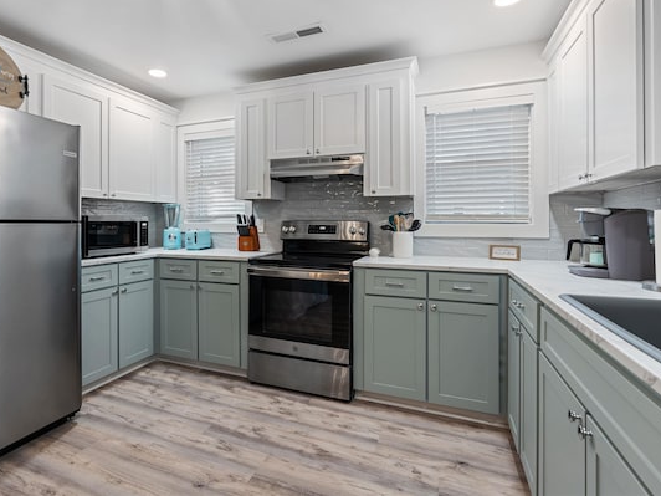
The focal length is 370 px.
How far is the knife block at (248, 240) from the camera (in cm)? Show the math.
Endpoints: (248, 225), (248, 251)
Physical span ≈ 23.3 cm
Apparent span = 251 − 225 = 26 px
Depth = focal length × physical span ÷ apparent span = 370 × 23.3 ÷ 26 = 331.6 cm
